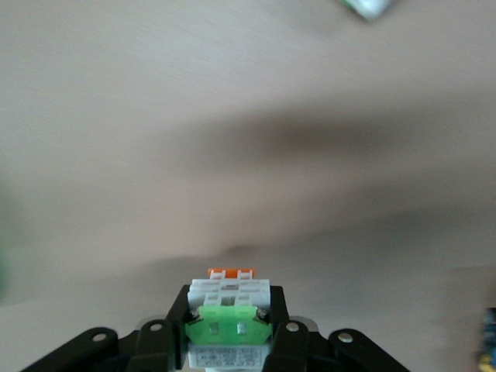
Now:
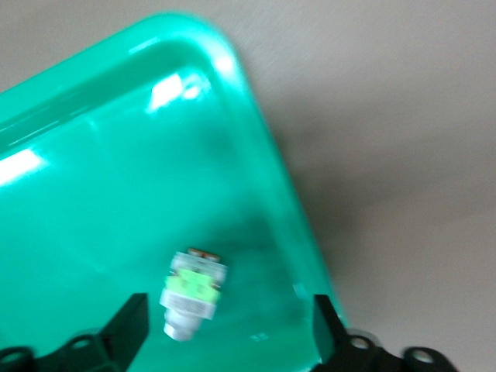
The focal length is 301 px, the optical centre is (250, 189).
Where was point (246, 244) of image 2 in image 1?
out of view
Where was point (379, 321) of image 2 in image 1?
[53, 289]
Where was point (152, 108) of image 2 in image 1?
out of view
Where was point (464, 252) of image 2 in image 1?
[130, 219]
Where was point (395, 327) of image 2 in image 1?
[73, 299]
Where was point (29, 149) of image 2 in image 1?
out of view
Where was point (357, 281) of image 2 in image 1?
[16, 238]
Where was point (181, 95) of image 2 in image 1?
out of view
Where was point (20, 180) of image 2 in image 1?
out of view
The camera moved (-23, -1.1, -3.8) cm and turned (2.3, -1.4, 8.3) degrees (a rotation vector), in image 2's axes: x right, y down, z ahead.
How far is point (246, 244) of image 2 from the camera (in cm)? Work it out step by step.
Same point in image 1: out of view, so can't triangulate
Estimated depth: about 23.3 cm
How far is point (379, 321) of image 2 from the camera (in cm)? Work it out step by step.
Same point in image 1: (53, 289)
Lens distortion: small
Without the rotation = (53, 289) rotated by (-2.3, 1.4, -8.3) degrees = (78, 328)
Shift in x = 78 - 379 = -301 px
Pixels from centre = 78 - 250 = -172 px
Depth = (focal length * move right - pixels from centre * move ahead) / shift = (301 * (-23) - (-172) * (-3.8)) / (-301) = (-6923 - 653.6) / (-301) = -7576.6 / (-301) = 25.2 cm
